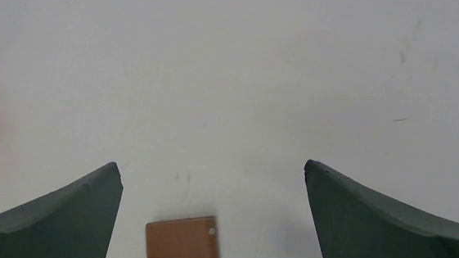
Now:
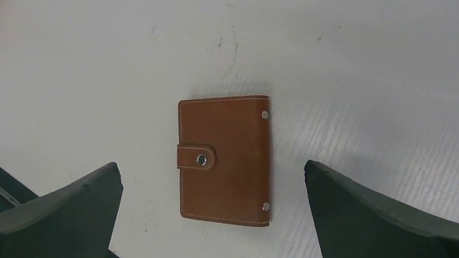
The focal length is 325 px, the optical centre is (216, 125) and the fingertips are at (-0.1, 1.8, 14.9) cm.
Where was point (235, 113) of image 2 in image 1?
[189, 231]
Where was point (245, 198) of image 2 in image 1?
out of view
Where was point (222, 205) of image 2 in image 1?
out of view
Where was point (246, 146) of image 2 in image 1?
out of view
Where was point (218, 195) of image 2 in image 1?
out of view
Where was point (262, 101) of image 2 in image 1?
[210, 221]
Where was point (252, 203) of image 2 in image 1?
out of view
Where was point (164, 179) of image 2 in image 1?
out of view
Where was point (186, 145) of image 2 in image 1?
out of view
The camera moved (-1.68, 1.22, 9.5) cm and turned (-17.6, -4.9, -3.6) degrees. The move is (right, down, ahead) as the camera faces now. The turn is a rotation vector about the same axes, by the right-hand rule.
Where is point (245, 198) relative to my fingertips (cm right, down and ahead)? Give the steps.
Same point in image 1: out of view, so can't triangulate
Estimated depth ≈ 25.7 cm
Right of the camera = (x − centre x) × depth ÷ focal length = (245 − 216) × 25.7 ÷ 325 = 2.3 cm
Down from the camera = (y − centre y) × depth ÷ focal length = (198 − 125) × 25.7 ÷ 325 = 5.8 cm
Offset = (right, down, depth) − fingertips = (2.3, 5.8, 25.7) − (-0.1, 1.8, 14.9) = (2.4, 4.0, 10.8) cm
Between the fingers? no
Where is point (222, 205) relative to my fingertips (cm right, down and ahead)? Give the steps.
Same point in image 1: out of view, so can't triangulate
Estimated depth ≈ 26.5 cm
Right of the camera = (x − centre x) × depth ÷ focal length = (222 − 216) × 26.5 ÷ 325 = 0.5 cm
Down from the camera = (y − centre y) × depth ÷ focal length = (205 − 125) × 26.5 ÷ 325 = 6.5 cm
Offset = (right, down, depth) − fingertips = (0.5, 6.5, 26.5) − (-0.1, 1.8, 14.9) = (0.6, 4.7, 11.6) cm
Between the fingers? no
